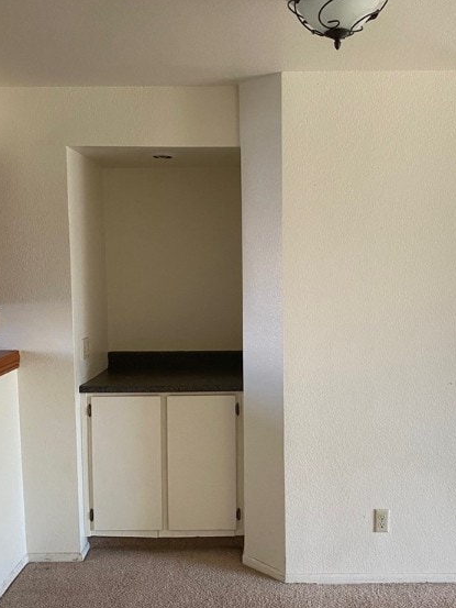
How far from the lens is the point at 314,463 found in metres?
2.42

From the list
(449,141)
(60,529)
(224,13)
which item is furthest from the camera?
(60,529)

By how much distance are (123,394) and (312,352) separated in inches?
40.1

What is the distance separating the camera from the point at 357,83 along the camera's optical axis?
2.28 metres

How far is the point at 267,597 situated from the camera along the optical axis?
2366mm

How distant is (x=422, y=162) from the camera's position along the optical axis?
2292 millimetres

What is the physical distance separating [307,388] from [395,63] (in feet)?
4.72

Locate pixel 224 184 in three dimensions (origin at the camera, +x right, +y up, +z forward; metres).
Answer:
(-0.02, 0.72, 3.22)

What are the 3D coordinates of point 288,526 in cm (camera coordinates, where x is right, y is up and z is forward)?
(28, -102, 245)

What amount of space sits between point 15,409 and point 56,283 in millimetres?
650

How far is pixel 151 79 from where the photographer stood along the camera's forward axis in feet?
7.97

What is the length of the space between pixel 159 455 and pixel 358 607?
1.16 m

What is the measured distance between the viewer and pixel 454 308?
233 cm

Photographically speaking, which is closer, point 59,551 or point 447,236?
point 447,236

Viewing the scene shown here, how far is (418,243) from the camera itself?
2.32 m

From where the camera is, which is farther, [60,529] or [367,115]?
[60,529]

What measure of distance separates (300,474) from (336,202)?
1.23 meters

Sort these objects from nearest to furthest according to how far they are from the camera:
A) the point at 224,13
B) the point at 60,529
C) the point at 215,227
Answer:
the point at 224,13
the point at 60,529
the point at 215,227

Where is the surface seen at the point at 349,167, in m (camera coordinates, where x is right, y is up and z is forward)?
(0.54, 0.60, 2.31)

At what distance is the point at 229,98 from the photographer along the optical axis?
8.31 ft

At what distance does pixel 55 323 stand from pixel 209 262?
1.00m

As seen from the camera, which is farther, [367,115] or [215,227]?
[215,227]

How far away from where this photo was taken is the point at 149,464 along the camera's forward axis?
2.79 meters
